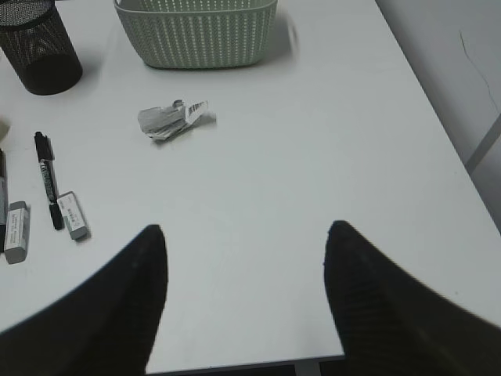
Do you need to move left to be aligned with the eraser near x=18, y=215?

Yep.

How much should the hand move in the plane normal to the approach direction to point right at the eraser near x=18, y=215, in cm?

Left by 21.0cm, then down by 11.1cm.

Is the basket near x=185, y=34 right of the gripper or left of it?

Left.

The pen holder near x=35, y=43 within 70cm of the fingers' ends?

Yep.

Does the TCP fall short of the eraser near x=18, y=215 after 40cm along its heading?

Nope.

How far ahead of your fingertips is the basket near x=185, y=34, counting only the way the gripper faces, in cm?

~37.3cm.

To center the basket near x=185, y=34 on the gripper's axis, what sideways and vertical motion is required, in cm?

Left by 6.5cm, then up by 3.5cm.

